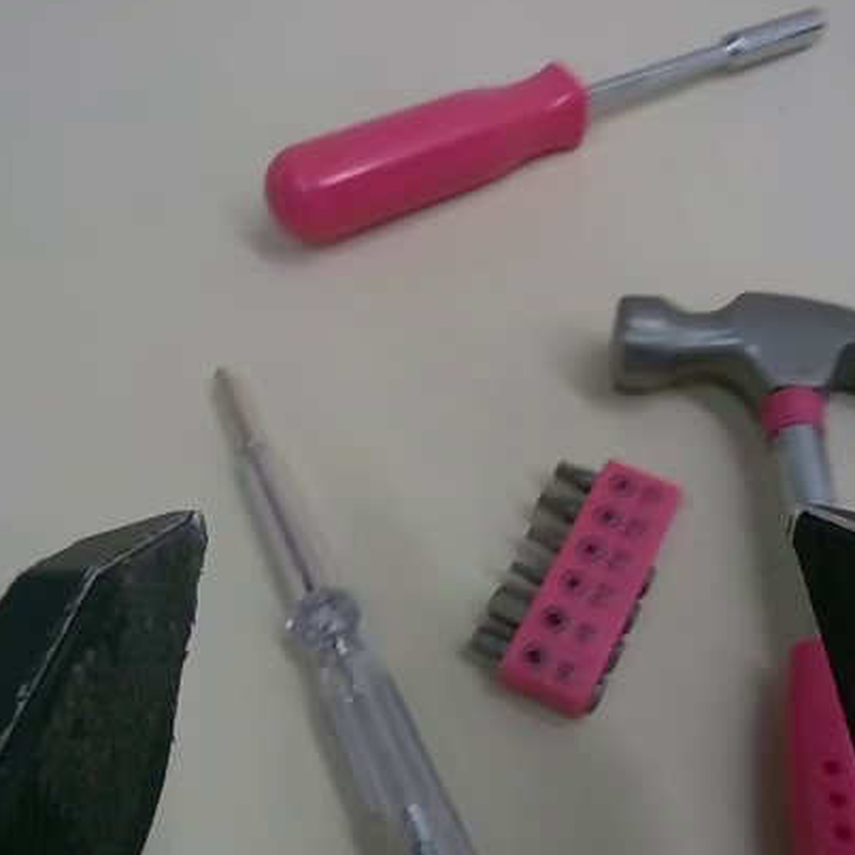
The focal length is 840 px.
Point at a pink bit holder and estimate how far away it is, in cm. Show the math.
Location: (581, 590)
Edge pixels: (523, 696), (628, 466)
Span in the image = sqrt((628 - 523)^2 + (696 - 466)^2) = 253 px
Actual span ≈ 5.0 cm
Depth = focal length * actual span / span in the image = 840 * 5.0 / 253 = 16.6 cm
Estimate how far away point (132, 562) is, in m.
0.078
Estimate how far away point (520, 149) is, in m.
0.242
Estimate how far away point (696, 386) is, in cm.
19.6
